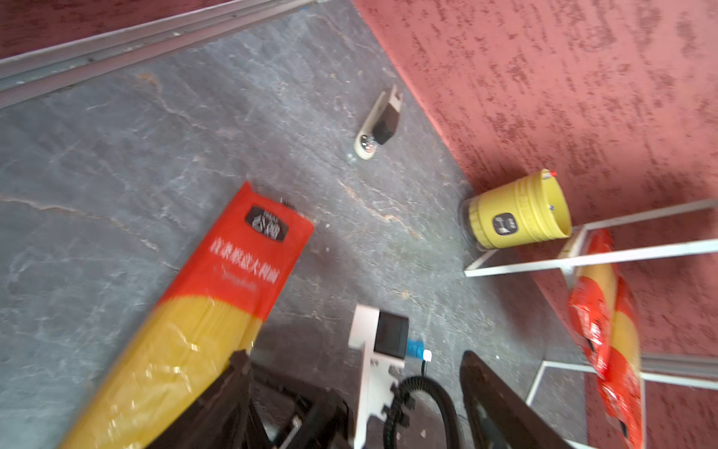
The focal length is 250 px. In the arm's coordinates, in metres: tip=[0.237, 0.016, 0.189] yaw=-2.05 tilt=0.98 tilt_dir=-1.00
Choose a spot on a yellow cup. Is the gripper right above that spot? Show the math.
Yellow cup: pixel (517, 214)
Where the gripper would land: (241, 341)
Error right in the picture ≈ 0.403 m
Error up in the picture ≈ 0.173 m
Picture right, in the arm's axes = (cos(yaw), sin(yaw)) = (cos(-2.05), sin(-2.05)) = (-0.461, -0.887)
Picture up, in the arm's axes = (-sin(yaw), cos(yaw)) = (0.887, -0.461)
Move = error right * picture right + error up * picture up = 0.403 * (-0.461, -0.887) + 0.173 * (0.887, -0.461) = (-0.032, -0.437) m
New position = tip + move = (0.237, 0.016) + (-0.032, -0.437) = (0.205, -0.421) m
Distance to move = sqrt((-0.032)^2 + (-0.437)^2) = 0.438 m
Lined up (within 0.02 m)? 0.438 >= 0.02, so no
